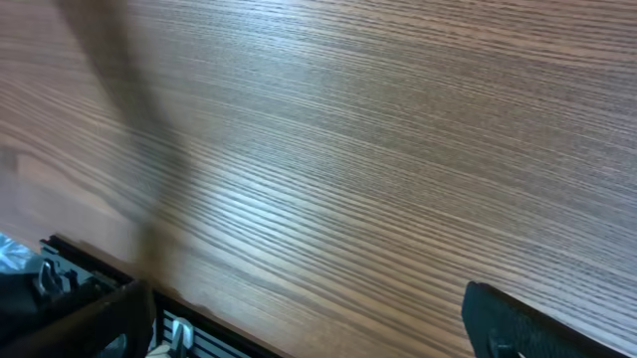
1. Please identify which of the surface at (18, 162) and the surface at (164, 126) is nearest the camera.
surface at (164, 126)
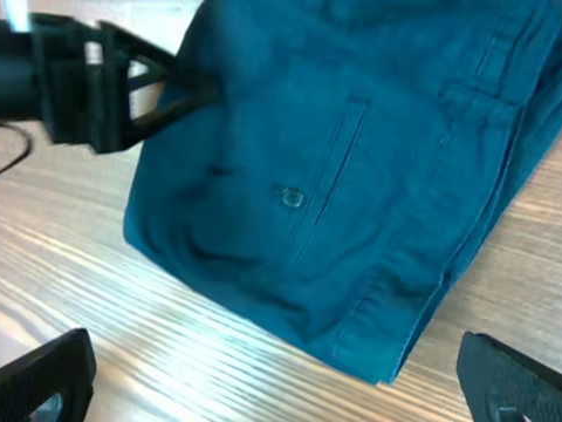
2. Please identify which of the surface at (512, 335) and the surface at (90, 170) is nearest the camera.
surface at (512, 335)
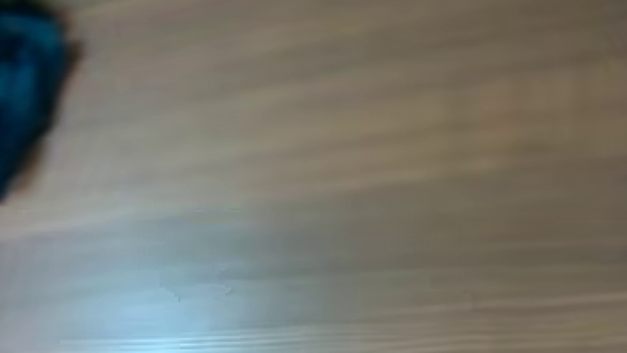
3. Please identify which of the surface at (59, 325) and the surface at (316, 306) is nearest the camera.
surface at (316, 306)
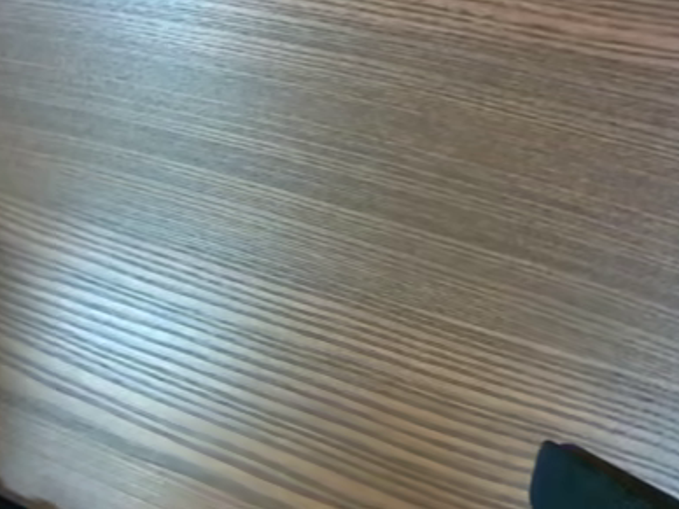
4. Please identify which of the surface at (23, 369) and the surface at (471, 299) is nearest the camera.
surface at (471, 299)
